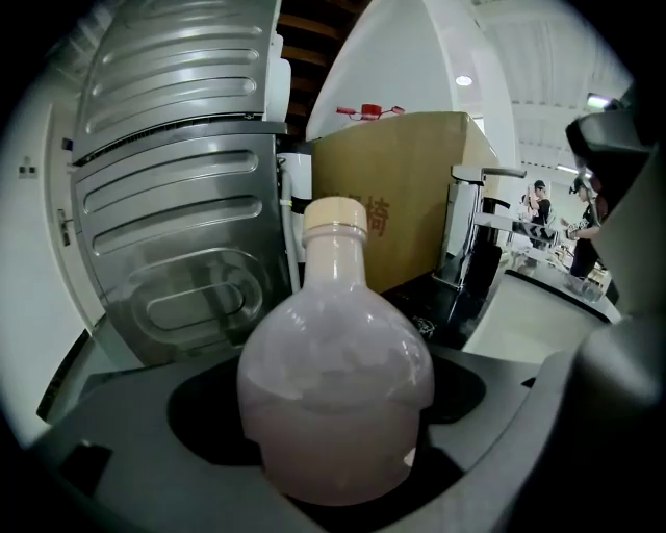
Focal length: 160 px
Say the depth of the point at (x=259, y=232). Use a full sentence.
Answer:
The point at (x=259, y=232) has a depth from the camera of 32.2 cm.
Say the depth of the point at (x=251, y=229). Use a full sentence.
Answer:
The point at (x=251, y=229) has a depth from the camera of 31.0 cm.
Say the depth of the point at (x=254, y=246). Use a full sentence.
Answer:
The point at (x=254, y=246) has a depth from the camera of 32.5 cm.
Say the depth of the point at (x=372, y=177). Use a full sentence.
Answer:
The point at (x=372, y=177) has a depth from the camera of 33.5 cm.
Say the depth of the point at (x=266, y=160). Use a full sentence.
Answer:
The point at (x=266, y=160) has a depth from the camera of 27.6 cm.
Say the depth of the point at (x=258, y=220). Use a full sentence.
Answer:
The point at (x=258, y=220) has a depth from the camera of 31.2 cm.
